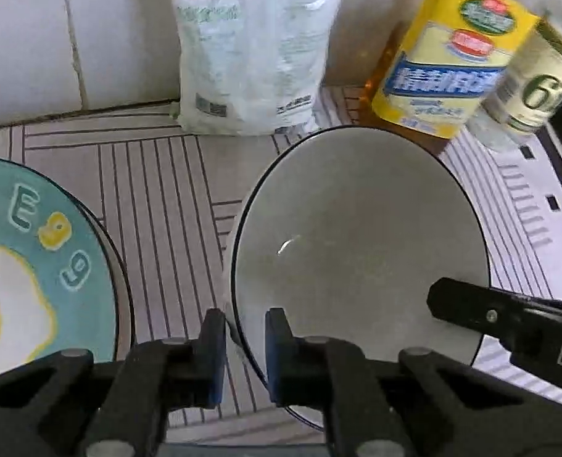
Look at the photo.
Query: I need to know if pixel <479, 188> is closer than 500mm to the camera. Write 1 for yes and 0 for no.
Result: 1
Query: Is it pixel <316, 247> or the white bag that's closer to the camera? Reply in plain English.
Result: That's pixel <316, 247>.
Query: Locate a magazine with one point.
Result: I don't see any magazine in this image.
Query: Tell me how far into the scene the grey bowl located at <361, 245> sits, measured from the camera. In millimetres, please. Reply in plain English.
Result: Its depth is about 188mm.
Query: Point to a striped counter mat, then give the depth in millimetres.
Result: <163, 177>, 293mm
